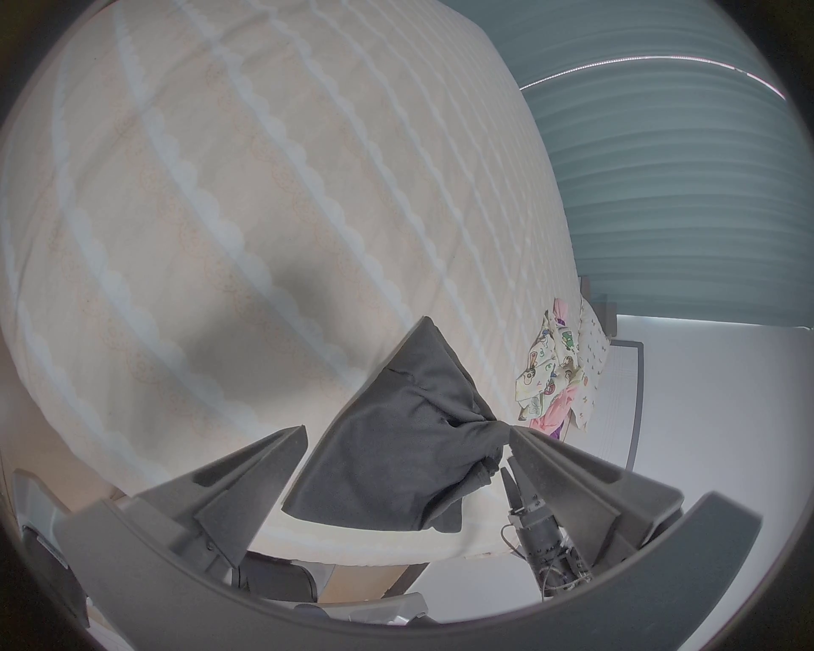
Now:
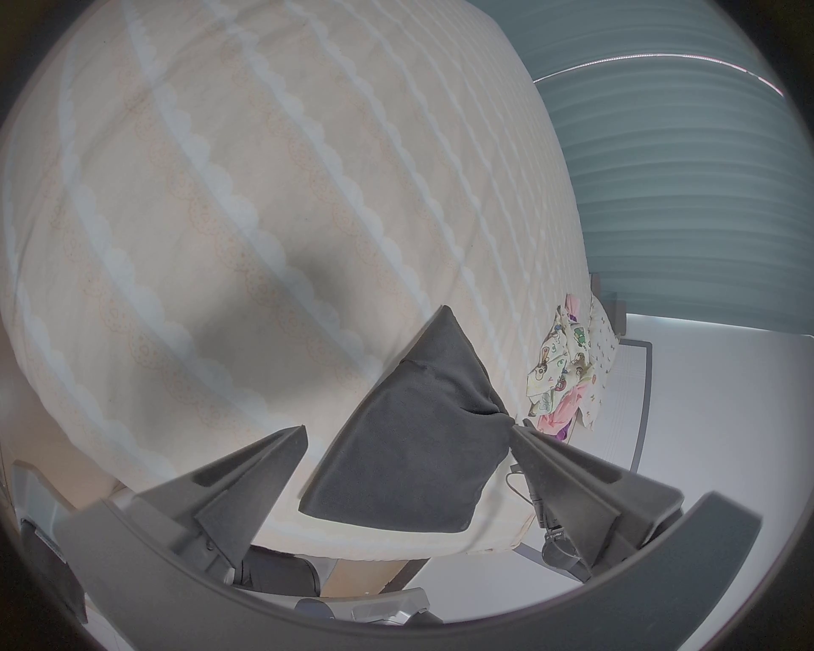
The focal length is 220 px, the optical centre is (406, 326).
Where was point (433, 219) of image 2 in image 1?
[414, 233]
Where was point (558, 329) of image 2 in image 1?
[546, 334]
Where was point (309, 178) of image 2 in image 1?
[292, 200]
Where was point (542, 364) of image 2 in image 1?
[530, 369]
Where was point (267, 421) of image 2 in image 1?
[257, 431]
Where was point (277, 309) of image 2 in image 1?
[264, 326]
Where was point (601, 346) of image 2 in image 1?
[592, 348]
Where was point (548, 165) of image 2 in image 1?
[534, 172]
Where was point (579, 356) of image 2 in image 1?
[567, 360]
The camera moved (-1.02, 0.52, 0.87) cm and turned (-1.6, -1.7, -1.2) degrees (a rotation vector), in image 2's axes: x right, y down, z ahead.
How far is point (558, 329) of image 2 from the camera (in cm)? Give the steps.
In image 1: (546, 334)
Lens distortion: too large to triangulate
Estimated depth ≈ 49.6 cm
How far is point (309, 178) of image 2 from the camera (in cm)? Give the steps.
In image 1: (292, 200)
Lens distortion: too large to triangulate
Estimated depth ≈ 12.6 cm
